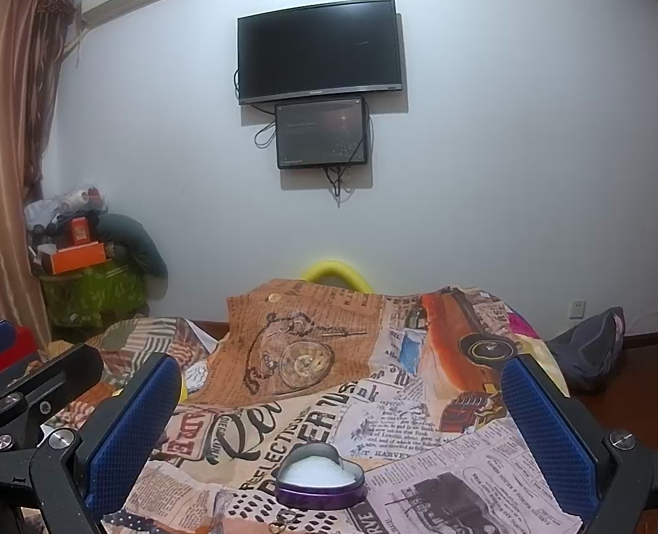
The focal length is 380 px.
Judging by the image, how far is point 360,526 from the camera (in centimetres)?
33.0

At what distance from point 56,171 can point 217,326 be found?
1701 millimetres

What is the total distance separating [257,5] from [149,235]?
1.31 metres

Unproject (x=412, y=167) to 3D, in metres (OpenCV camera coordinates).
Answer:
(0.359, -0.430, 1.574)

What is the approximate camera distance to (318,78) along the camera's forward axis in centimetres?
147.5

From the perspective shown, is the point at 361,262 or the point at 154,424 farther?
the point at 361,262

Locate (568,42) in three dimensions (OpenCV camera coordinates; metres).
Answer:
(1.109, -1.031, 1.269)

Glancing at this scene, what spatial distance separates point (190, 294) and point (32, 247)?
0.93 m

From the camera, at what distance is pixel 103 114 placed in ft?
5.80

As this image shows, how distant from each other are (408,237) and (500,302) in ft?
2.42

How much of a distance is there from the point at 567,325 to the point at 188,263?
6.429 feet

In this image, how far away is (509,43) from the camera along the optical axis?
1.34 meters

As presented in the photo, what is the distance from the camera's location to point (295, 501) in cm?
36.1

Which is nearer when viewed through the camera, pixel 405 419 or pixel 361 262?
pixel 405 419

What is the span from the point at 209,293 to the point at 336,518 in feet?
5.51

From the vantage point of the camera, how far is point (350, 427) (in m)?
0.53

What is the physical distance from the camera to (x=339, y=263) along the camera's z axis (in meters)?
1.74

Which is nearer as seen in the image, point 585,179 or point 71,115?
point 585,179

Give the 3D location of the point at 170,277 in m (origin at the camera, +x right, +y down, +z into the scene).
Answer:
(-0.851, 0.063, 1.923)

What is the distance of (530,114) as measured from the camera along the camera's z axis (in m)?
1.41

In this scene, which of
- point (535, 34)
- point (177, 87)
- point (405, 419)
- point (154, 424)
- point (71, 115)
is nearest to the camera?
point (154, 424)

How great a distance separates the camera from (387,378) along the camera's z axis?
68.4cm

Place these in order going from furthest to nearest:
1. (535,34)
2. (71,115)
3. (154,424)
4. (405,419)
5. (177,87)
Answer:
(71,115)
(177,87)
(535,34)
(405,419)
(154,424)
